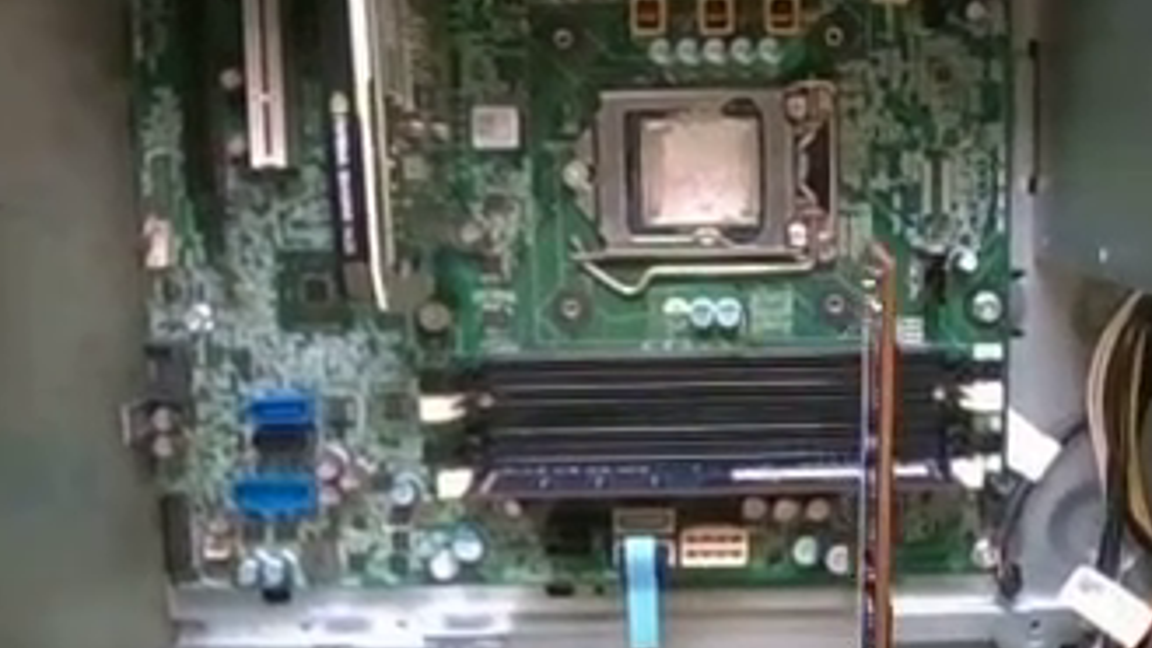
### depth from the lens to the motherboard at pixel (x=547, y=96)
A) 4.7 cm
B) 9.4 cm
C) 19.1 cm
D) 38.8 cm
D

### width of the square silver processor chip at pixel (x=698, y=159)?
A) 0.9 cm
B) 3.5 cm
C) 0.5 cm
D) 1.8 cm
B

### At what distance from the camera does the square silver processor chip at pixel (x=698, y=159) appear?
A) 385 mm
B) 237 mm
A

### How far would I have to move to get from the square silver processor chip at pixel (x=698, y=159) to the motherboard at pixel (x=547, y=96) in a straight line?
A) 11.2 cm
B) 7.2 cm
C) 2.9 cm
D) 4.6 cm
D

